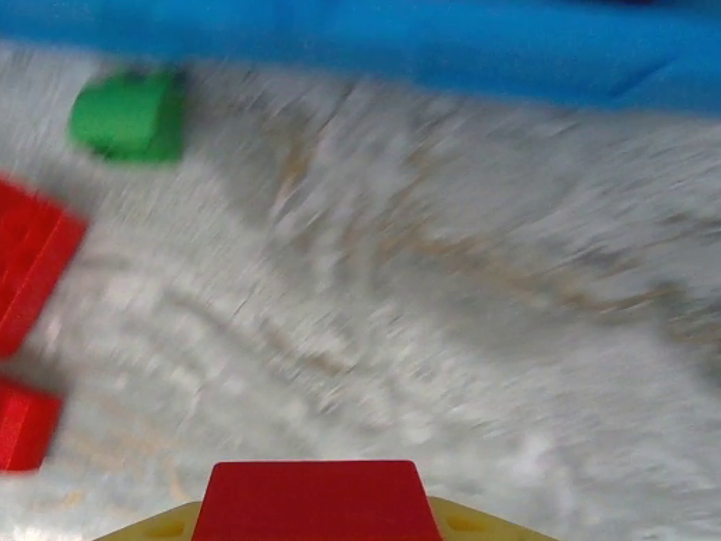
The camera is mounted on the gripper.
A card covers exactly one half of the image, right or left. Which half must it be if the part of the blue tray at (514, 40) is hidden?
right

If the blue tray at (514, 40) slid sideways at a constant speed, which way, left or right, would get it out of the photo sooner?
right

